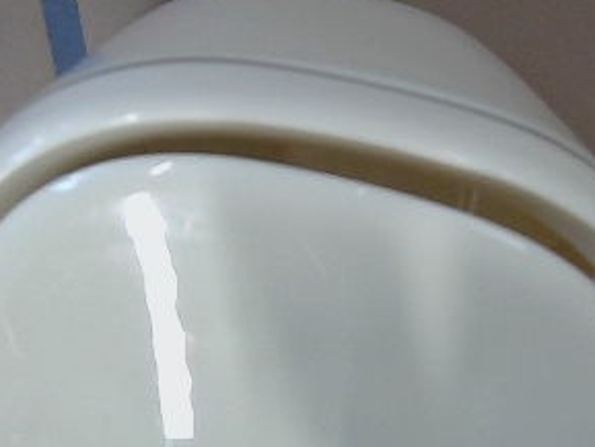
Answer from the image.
how far away is point 396,316 from the camera in this shot
(in centimeters) Just the number.
=> 14.2
Could you estimate how far point 439,17 is from the camera? (in centimeters) Just the number.
=> 26.0
How far is point 503,394 to point 439,17? (in centimeters) Just the number.
=> 14.0
If I drew a straight line from point 396,318 to point 316,204, how long would it be? (in centimeters) Just the number.
=> 2.2
Point 503,394 or point 427,17, which one's closer?
=> point 503,394
How far does point 396,316 sit from point 427,17? (in centimeters) Just the number.
=> 12.1
is the camera less than 20 cm away from point 517,151
Write 1 for yes and 0 for no.
=> 1
